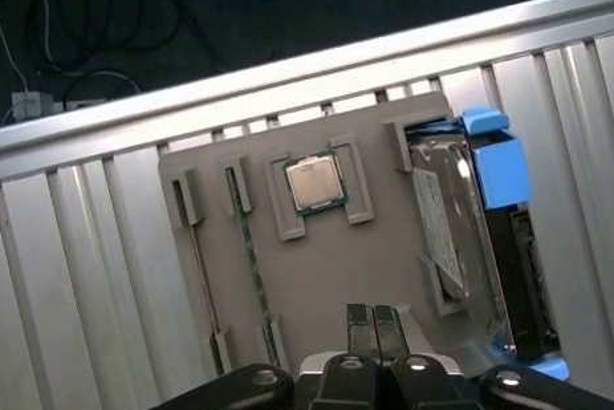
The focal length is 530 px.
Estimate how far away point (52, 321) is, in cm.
36.2
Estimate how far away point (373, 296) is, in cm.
36.5
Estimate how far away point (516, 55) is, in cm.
38.4
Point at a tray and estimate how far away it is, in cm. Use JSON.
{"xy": [324, 267], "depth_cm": 36.3}
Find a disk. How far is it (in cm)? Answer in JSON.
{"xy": [442, 214], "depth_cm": 28.3}
